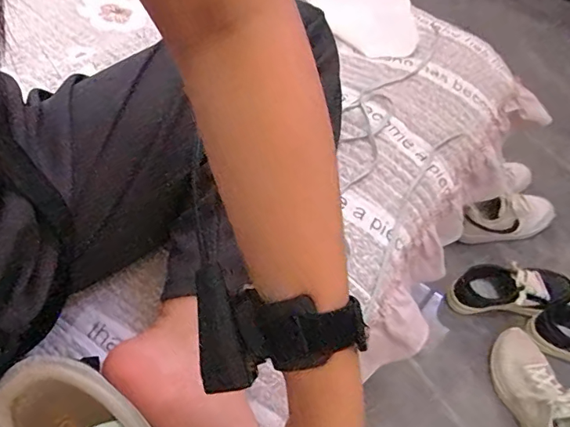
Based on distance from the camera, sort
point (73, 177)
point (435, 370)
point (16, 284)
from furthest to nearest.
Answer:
point (435, 370) > point (73, 177) > point (16, 284)

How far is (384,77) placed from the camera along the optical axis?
61.5 centimetres

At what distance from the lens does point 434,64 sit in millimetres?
631

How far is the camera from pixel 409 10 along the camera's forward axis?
2.323 ft

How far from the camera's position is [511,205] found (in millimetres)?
1016

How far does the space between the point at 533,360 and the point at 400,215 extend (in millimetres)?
516

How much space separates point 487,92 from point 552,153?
69.8 cm

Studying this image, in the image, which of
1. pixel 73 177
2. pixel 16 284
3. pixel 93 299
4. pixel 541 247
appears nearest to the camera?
pixel 16 284

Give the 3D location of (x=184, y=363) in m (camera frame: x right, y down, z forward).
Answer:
(-0.078, 0.116, 0.356)

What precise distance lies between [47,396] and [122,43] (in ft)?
1.53

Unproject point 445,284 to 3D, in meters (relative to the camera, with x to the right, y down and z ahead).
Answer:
(0.329, 0.146, 0.962)

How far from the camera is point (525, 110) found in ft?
2.29

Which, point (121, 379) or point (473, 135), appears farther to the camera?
point (473, 135)

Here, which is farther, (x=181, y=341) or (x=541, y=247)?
(x=541, y=247)

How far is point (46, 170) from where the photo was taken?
34.6 cm

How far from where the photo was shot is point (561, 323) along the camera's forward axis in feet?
2.99

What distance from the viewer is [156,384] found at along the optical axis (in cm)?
33.9

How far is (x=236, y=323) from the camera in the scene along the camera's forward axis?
0.26 meters

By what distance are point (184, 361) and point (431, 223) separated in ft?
1.09

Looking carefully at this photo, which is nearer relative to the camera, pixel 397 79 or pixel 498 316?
pixel 397 79

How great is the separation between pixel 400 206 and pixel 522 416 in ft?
1.65

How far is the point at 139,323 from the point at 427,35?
0.55 metres

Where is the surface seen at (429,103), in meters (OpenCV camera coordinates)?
(0.182, -0.138, 0.598)
